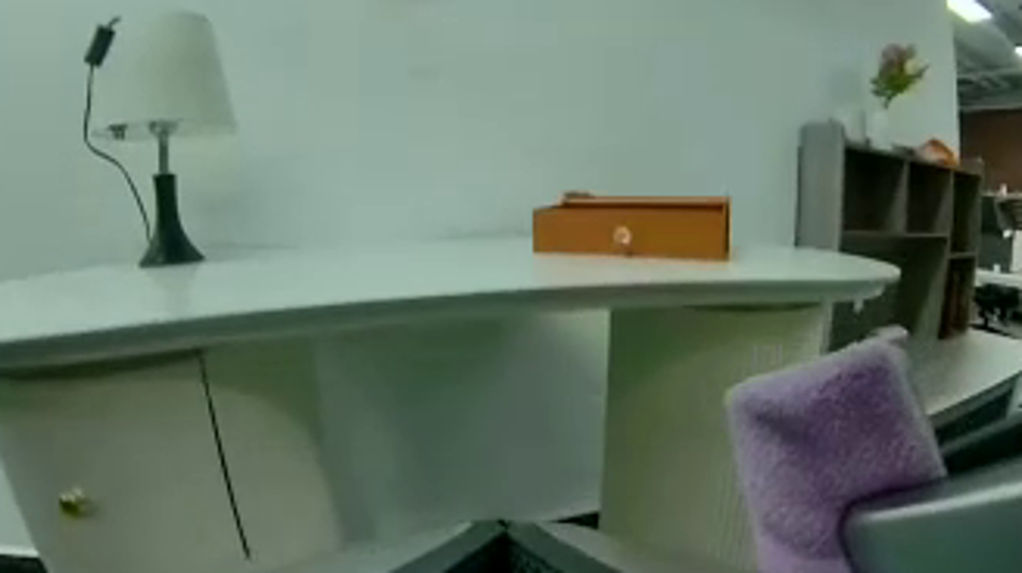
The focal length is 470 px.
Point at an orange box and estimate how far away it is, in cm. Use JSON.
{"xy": [587, 225], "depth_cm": 56.8}
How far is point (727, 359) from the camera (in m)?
0.478
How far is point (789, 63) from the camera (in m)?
1.011
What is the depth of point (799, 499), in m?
0.125
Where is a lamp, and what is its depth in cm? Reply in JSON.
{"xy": [166, 88], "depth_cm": 52.2}
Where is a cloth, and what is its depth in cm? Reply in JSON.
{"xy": [830, 437], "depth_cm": 12.1}
